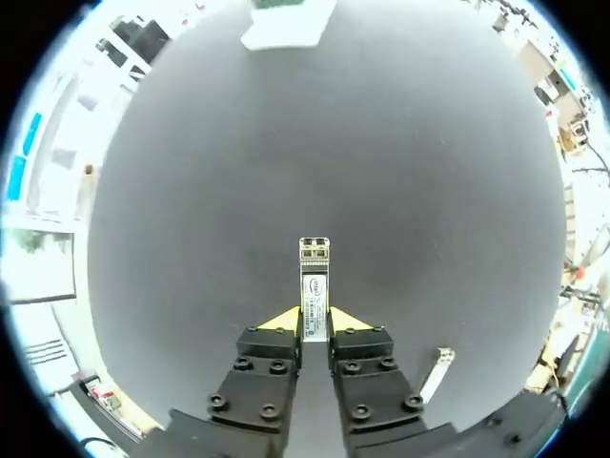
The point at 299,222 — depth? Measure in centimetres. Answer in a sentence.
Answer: The distance between the camera and the point at 299,222 comes out to 12.4 cm.
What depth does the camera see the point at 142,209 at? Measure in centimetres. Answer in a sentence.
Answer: Along the camera's viewing axis, the point at 142,209 is 13.6 cm out.
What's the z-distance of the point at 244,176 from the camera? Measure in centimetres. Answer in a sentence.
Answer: The estimated depth of the point at 244,176 from the camera is 12.9 cm.
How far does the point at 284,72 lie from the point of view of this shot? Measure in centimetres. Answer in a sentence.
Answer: In this image, the depth of the point at 284,72 is roughly 13.2 cm.
